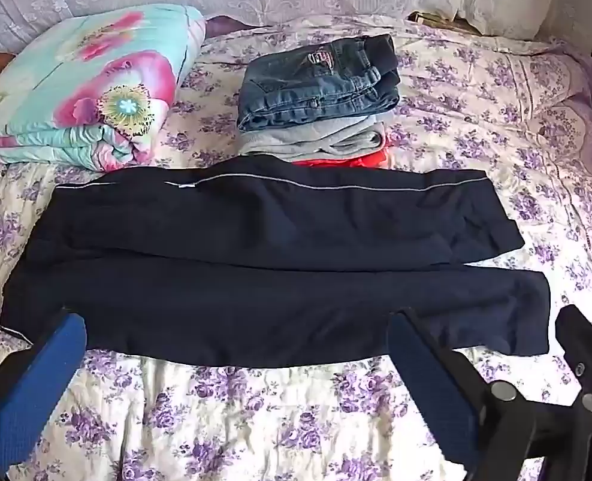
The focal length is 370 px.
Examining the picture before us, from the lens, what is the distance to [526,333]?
16.30 inches

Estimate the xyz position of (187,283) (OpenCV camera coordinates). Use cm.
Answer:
(-12.3, 5.1, 40.8)

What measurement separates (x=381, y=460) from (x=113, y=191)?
0.49 m

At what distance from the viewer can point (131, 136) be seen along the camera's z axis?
19.51 inches

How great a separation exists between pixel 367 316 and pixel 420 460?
18.4cm

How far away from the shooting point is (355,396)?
37.7 centimetres

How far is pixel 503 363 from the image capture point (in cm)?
40.4

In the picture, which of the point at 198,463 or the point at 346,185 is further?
the point at 346,185

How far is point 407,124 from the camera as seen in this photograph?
2.124ft

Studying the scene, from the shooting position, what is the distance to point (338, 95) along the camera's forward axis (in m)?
0.47

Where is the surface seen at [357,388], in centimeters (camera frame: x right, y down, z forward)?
(7.2, 16.3, 38.2)

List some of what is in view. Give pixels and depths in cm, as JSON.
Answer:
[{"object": "folded floral quilt", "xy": [82, 99], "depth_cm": 47.2}]

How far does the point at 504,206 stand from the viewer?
0.55 metres

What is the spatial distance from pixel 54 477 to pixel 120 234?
316mm

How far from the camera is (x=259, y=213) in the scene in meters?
0.47

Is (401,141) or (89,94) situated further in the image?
(401,141)

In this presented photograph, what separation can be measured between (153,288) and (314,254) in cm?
19.4

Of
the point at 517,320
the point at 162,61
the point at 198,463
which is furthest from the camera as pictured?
the point at 162,61
